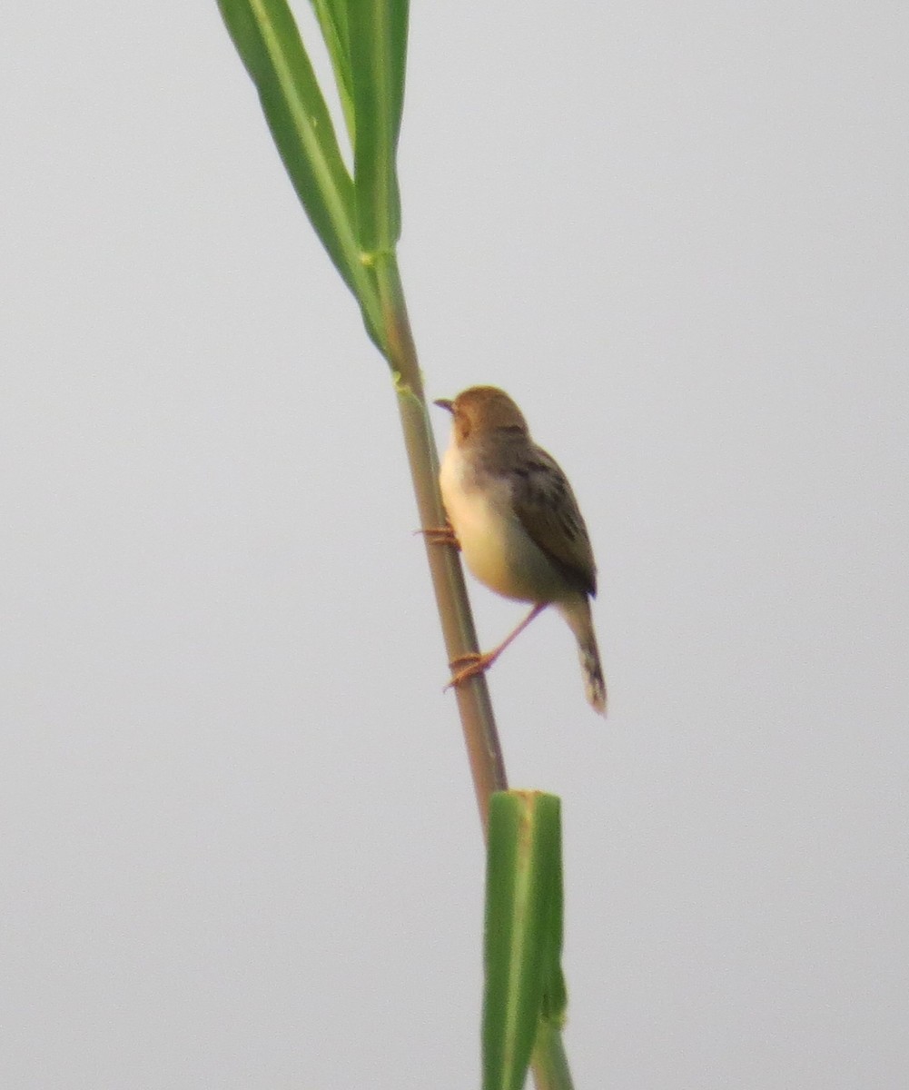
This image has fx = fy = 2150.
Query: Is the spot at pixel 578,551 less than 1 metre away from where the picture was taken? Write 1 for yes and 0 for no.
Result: 1
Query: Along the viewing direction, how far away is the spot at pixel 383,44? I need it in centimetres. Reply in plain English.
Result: Looking through the camera, the spot at pixel 383,44 is about 52.3 centimetres away.
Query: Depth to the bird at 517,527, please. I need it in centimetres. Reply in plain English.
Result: The bird at 517,527 sits 68.6 centimetres from the camera.
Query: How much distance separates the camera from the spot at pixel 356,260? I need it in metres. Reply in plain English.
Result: The spot at pixel 356,260 sits 0.515 metres from the camera.
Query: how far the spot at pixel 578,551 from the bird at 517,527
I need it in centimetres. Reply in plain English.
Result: Between the spot at pixel 578,551 and the bird at 517,527, the distance is 3.9 centimetres.
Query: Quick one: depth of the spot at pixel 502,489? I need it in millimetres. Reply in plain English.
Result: The spot at pixel 502,489 is at a depth of 689 millimetres.
